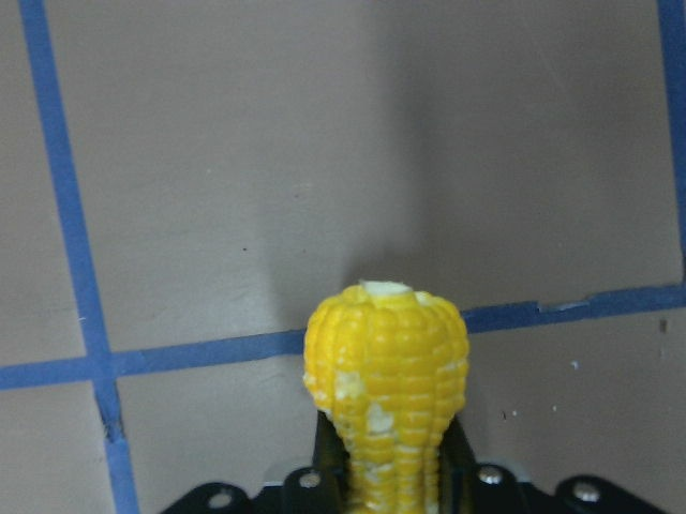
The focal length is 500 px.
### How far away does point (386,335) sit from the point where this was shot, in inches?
5.3

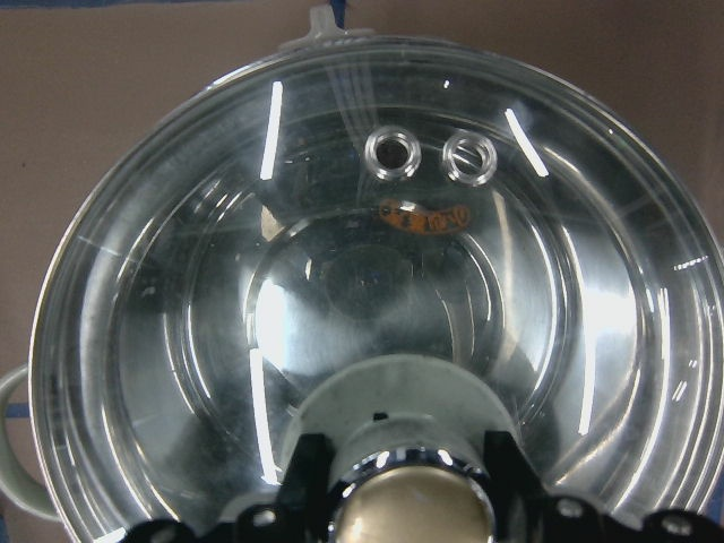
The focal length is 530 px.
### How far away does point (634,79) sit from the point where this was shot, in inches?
11.4

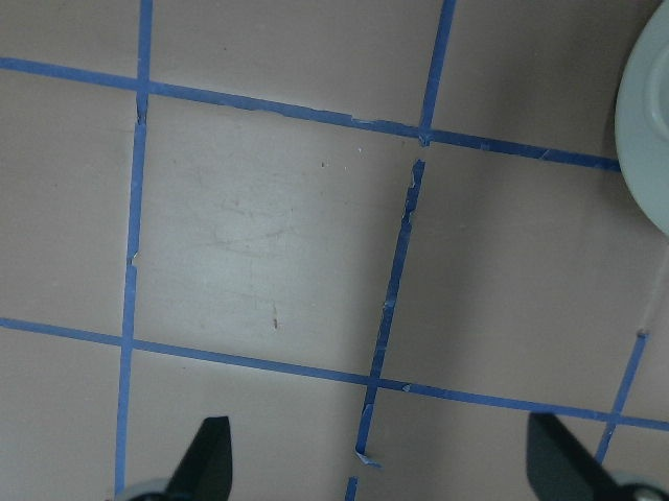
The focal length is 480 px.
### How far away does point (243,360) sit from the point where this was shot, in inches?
18.4

